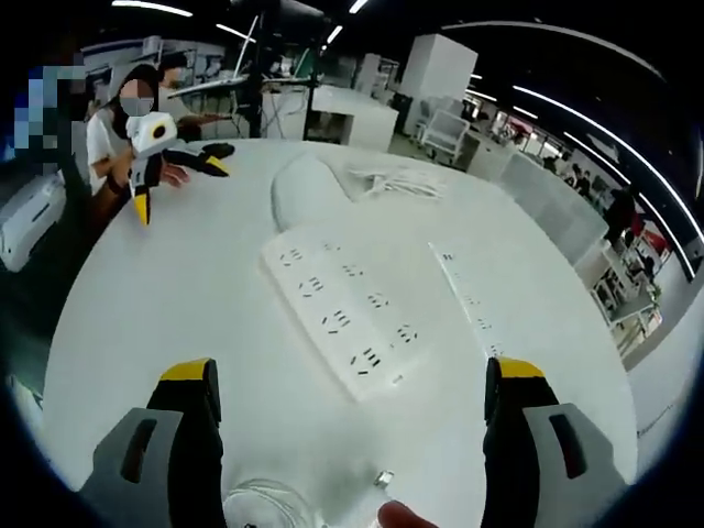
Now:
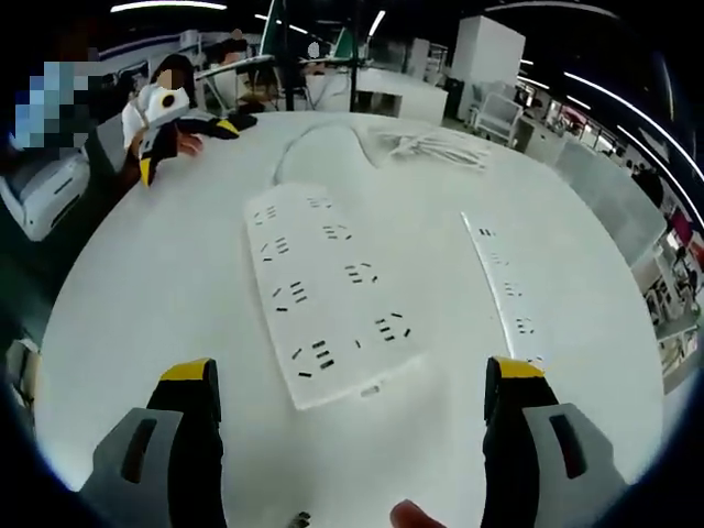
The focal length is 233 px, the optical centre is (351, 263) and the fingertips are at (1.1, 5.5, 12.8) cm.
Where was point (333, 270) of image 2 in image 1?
[360, 299]
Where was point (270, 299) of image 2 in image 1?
[318, 325]
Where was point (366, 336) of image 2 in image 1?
[394, 341]
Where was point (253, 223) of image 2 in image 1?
[280, 264]
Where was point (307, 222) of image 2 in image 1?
[329, 264]
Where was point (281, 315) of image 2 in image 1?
[333, 336]
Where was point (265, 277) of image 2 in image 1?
[310, 309]
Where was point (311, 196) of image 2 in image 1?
[323, 240]
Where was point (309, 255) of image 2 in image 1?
[339, 290]
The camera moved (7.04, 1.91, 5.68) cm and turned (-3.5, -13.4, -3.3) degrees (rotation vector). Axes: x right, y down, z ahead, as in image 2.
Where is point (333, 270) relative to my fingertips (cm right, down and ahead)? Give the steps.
In image 1: (360, 299)
Lens distortion: small
Corrected for the turn = (360, 299) rotated by (3.5, 13.4, 3.3) degrees = (414, 288)
Disparity in x = 414 - 333 = 81 px
Pixels from centre = 414 - 351 = 63 px
Depth = (focal length * move right - pixels from centre * move ahead) / disparity = (233 * 7.04 - 63 * 5.68) / 81 = (1640.32 - 357.84) / 81 = 1282.48 / 81 = 15.8 cm
Right of the camera = (x - centre x) * depth / focal length = (333 - 351) * 15.8 / 233 = -1.2 cm
Down from the camera = (y - centre y) * depth / focal length = (270 - 263) * 15.8 / 233 = 0.5 cm
From the fingertips = (right, down, depth) - fingertips = (-1.2, 0.5, 15.8) - (1.1, 5.5, 12.8) = (-2.3, -5.0, 3.0) cm
If I closed now, would that point be between the fingertips? no
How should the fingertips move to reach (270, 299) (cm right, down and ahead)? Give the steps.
In image 1: (318, 325)
Lens distortion: small
Corrected for the turn = (318, 325) rotated by (3.5, 13.4, 3.3) degrees = (370, 309)
Disparity in x = 370 - 270 = 100 px
Pixels from centre = 370 - 351 = 19 px
Depth = (focal length * move right - pixels from centre * move ahead) / disparity = (233 * 7.04 - 19 * 5.68) / 100 = (1640.32 - 107.92) / 100 = 1532.4 / 100 = 15.3 cm
Right of the camera ~ -5.7 cm
Down from the camera ~ 2.5 cm
From the fingertips = (right, down, depth) - fingertips = (-5.7, 2.5, 15.3) - (1.1, 5.5, 12.8) = (-6.8, -3.0, 2.5) cm
If I closed now, would that point be between the fingertips? no
